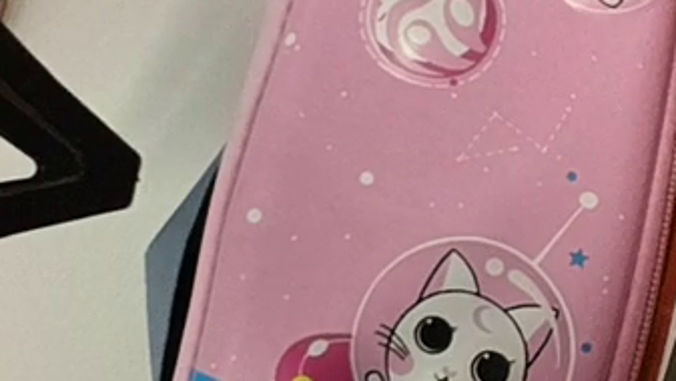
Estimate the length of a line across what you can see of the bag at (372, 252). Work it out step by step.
Real size ≈ 10.4 cm
Edges: (212, 208), (647, 328)
Apparent size = √((647 − 212)² + (328 − 208)²) = 451 px
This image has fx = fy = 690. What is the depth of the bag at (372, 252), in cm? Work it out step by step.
Distance = focal length × real size ÷ apparent size = 690 × 10.4 ÷ 451 = 15.9 cm
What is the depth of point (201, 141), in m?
0.283
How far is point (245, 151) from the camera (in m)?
0.160
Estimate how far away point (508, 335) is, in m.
0.141
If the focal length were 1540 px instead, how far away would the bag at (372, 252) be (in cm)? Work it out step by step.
Distance = focal length × real size ÷ apparent size = 1540 × 10.4 ÷ 451 = 35.5 cm
